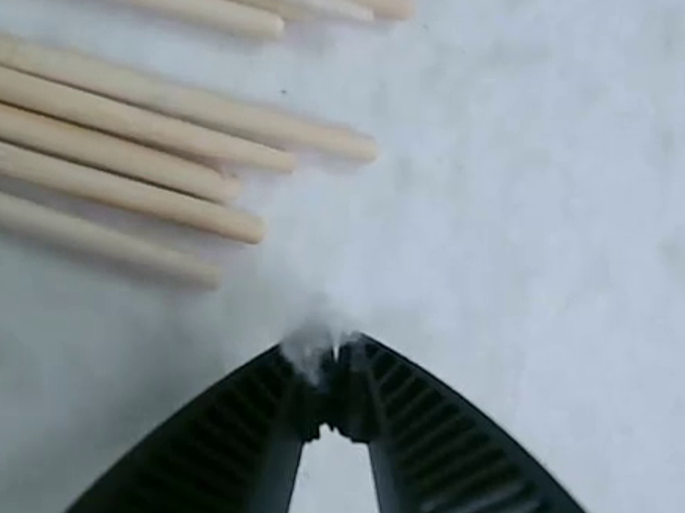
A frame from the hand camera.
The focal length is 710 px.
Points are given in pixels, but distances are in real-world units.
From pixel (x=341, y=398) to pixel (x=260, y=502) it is 1 inch.
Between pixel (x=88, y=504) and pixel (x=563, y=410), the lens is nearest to pixel (x=88, y=504).
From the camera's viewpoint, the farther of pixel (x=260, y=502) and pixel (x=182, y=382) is pixel (x=182, y=382).
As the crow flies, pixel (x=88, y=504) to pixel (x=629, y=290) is 5 inches.
